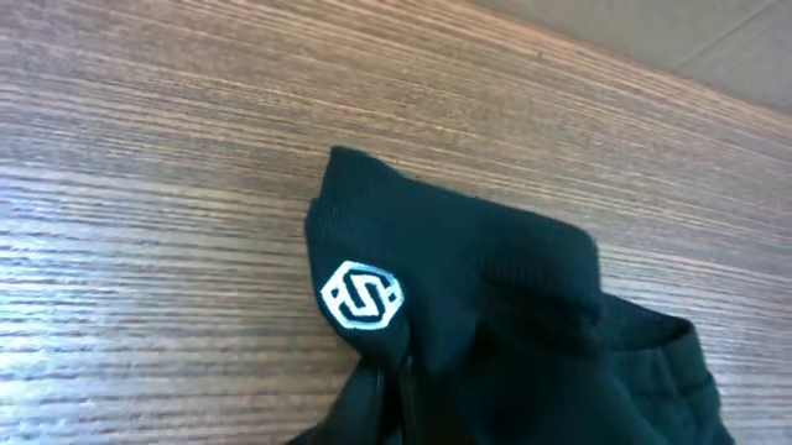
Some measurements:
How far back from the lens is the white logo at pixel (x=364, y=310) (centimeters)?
It's roughly 9.8 cm from the lens.

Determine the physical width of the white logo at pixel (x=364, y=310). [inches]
My estimate is 0.7 in.

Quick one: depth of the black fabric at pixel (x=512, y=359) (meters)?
Its depth is about 0.113 m.

